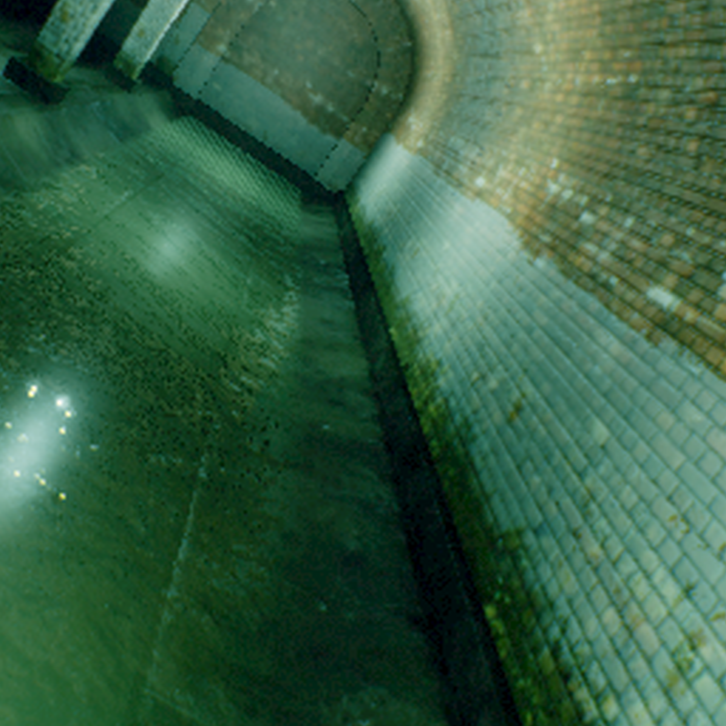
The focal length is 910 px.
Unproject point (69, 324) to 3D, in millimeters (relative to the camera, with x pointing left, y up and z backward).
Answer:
(2141, 290, -6367)

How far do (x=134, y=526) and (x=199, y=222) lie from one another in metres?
7.62

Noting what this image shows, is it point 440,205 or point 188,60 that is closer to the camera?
point 440,205

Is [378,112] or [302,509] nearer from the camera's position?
[302,509]

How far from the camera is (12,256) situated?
6.34m

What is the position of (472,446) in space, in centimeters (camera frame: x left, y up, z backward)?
(-67, -50, -623)

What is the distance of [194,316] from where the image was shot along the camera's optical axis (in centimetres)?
838

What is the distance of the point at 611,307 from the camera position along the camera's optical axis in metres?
5.56

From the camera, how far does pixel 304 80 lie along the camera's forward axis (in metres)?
19.6

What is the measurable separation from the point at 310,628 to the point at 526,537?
47.3 inches

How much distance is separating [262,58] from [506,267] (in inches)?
536

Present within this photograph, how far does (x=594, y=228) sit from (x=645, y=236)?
0.79 m

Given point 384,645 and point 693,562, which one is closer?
point 693,562

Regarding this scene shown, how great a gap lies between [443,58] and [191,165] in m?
4.64

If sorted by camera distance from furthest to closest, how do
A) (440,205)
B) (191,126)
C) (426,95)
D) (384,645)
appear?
(191,126), (426,95), (440,205), (384,645)

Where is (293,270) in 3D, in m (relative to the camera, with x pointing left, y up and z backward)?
(0.98, 1.28, -12.08)

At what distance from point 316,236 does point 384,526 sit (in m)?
9.71

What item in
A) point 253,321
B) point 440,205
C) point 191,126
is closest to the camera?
point 253,321

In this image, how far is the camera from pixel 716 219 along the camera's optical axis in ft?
16.2

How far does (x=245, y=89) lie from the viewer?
1952cm

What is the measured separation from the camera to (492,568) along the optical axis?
514 cm

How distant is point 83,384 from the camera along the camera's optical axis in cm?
575

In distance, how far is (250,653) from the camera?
4315 millimetres
